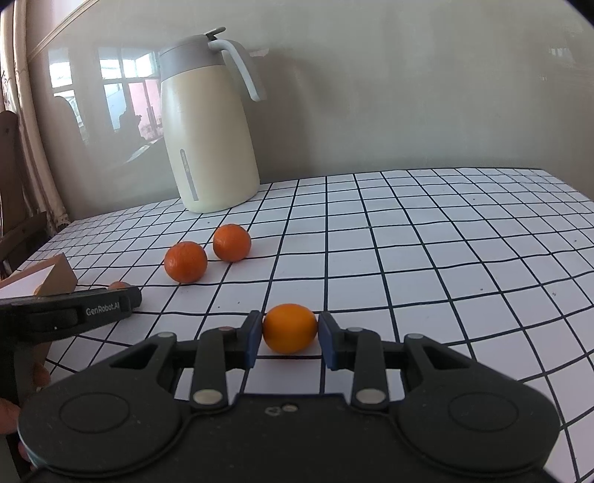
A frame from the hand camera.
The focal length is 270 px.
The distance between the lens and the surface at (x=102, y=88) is 0.426 m.
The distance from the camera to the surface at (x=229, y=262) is 0.271 m.
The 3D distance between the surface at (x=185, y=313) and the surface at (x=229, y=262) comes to 0.074 m.
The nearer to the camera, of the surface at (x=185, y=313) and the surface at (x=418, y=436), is the surface at (x=418, y=436).
